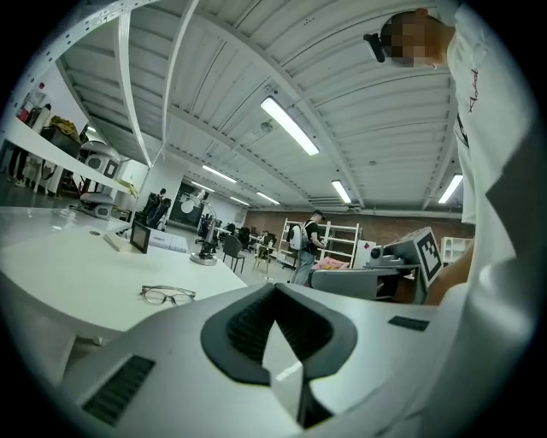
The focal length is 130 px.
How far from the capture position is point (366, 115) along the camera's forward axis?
130.5 cm

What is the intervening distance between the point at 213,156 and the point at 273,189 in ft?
7.763

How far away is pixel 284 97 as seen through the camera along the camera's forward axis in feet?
4.708

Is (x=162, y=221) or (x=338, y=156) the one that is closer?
(x=338, y=156)

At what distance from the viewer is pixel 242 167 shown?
3763 mm

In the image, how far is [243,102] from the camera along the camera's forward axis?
5.435 ft

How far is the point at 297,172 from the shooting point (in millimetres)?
3342

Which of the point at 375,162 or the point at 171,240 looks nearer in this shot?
the point at 171,240

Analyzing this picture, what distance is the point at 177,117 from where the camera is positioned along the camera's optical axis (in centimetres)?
187.1

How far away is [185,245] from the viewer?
117.2 cm

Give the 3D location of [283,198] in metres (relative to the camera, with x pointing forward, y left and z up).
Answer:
(4.859, -0.434, 0.653)

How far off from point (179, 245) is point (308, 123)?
244.8 cm

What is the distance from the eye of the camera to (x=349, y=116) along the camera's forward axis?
4.751ft

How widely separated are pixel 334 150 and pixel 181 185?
16.640 feet

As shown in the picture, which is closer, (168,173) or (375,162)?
(375,162)

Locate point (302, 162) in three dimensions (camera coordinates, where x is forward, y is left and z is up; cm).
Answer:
(290.2, -72.0, 126.7)

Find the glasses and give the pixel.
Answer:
(168, 294)

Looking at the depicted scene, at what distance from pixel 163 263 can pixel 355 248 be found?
416.0 cm
